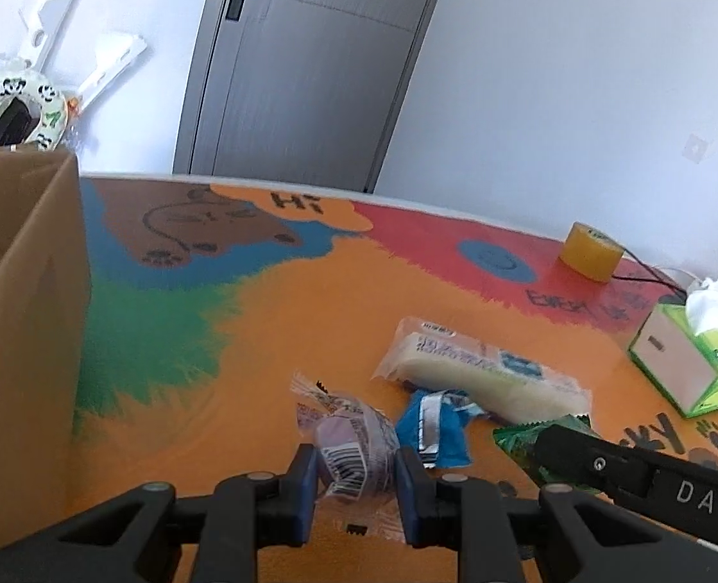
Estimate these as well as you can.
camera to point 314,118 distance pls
roughly 1883 mm

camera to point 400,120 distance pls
roughly 1931 mm

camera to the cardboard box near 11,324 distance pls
roughly 103 mm

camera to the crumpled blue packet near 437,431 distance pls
roughly 221 mm

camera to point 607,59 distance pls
roughly 973 mm

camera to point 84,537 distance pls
roughly 69 mm

